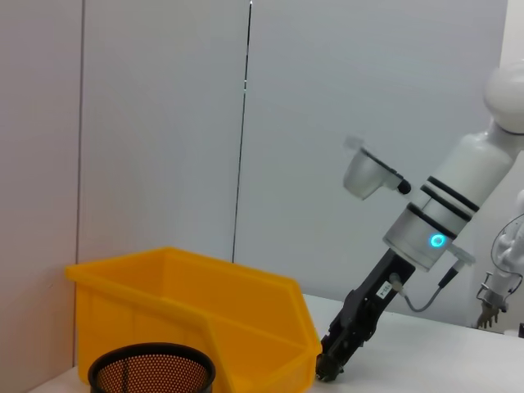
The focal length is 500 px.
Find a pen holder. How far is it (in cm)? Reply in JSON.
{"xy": [151, 373], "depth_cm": 37.3}
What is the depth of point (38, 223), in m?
0.477
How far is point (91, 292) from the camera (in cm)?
48.1
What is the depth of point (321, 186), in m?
0.847
